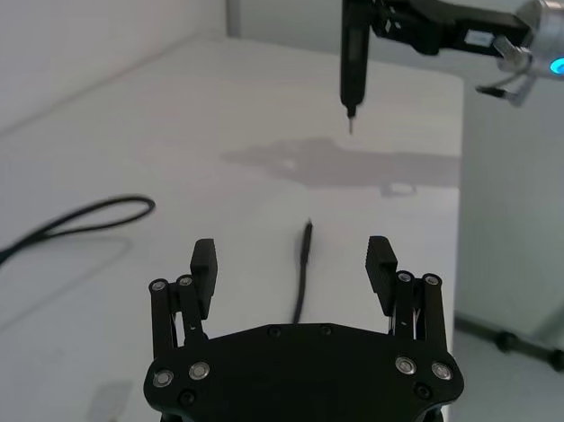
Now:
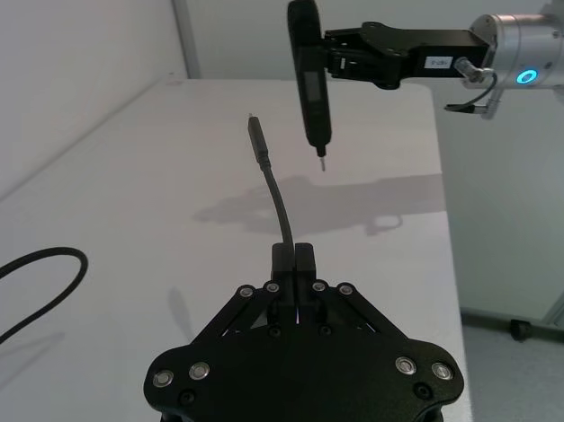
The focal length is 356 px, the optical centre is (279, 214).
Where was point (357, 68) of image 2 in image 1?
[401, 33]
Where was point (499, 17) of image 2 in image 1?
[546, 3]
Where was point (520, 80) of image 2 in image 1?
[554, 69]
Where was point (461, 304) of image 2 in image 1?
[455, 306]
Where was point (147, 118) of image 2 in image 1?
[186, 66]
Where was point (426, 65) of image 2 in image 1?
[467, 40]
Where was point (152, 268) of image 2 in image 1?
[176, 193]
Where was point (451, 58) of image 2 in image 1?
[492, 37]
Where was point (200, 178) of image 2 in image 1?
[230, 125]
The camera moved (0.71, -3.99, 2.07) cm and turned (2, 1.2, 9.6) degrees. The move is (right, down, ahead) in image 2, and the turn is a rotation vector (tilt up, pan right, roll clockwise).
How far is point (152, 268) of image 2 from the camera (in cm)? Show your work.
Same point in image 1: (176, 193)
Lens distortion: small
With the camera's turn undone = (176, 193) rotated by (-2, -1.2, -9.6) degrees = (167, 223)
Disparity in y = 223 - 268 = -45 px
Pixels from centre = 223 - 214 = 9 px
Depth = (focal length × move down - pixels from centre × move ahead) / disparity = (356 × (-3.99) - 9 × 2.07) / (-45) = (-1420.44 - 18.63) / (-45) = -1439.07 / (-45) = 32.0 cm
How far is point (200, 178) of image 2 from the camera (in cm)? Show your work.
Same point in image 1: (230, 125)
Lens distortion: small
With the camera's turn undone = (230, 125) rotated by (-2, -1.2, -9.6) degrees = (210, 148)
Disparity in y = 148 - 178 = -30 px
Pixels from centre = 148 - 214 = -66 px
Depth = (focal length × move down - pixels from centre × move ahead) / disparity = (356 × (-3.99) - (-66) × 2.07) / (-30) = (-1420.44 - (-136.62)) / (-30) = -1283.82 / (-30) = 42.8 cm
